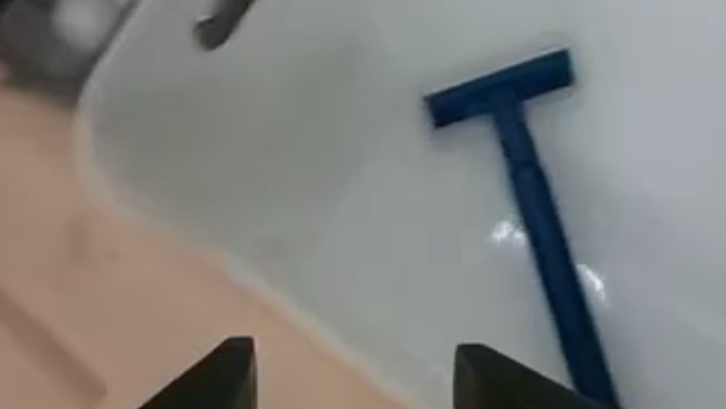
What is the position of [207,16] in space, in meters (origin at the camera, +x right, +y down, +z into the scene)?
(-0.037, -0.044, 0.169)

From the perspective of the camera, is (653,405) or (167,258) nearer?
(653,405)

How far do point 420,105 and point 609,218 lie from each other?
2.39 inches

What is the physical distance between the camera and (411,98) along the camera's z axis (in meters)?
0.215

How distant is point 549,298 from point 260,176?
0.090 meters

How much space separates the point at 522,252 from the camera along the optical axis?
0.200 m

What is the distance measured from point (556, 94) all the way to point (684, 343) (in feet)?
0.241

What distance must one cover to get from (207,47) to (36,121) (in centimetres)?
11.4

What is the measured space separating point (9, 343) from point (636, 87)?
0.211 m

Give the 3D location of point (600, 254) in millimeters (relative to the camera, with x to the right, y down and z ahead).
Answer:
(62, 13, 195)

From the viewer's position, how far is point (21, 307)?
0.774 feet

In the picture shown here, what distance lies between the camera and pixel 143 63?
6.17 inches

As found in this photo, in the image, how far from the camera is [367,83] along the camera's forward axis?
0.217 m

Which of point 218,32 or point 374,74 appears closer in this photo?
point 218,32

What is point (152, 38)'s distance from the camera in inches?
6.19

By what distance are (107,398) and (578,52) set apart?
175 millimetres

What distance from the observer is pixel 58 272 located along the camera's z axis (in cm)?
23.5

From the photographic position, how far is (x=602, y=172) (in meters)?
0.200

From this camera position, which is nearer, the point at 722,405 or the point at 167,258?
the point at 722,405

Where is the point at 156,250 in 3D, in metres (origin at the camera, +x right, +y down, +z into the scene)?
(-0.068, 0.015, 0.229)

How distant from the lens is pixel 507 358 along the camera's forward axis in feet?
0.327
